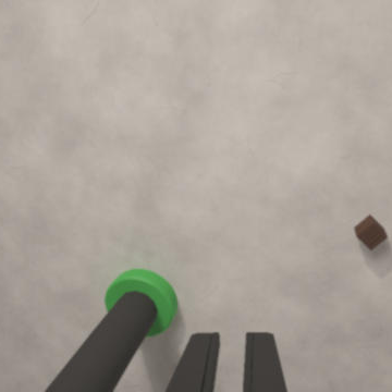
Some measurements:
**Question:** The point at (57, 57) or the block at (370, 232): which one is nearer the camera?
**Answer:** That would be the block at (370, 232).

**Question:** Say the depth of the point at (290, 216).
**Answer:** Estimated at 409 mm.

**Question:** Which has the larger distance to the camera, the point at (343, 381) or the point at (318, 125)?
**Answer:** The more distant is the point at (343, 381).

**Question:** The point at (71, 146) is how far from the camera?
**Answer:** That's 458 mm.

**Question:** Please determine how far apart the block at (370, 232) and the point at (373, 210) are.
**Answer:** Roughly 28 mm in a straight line.

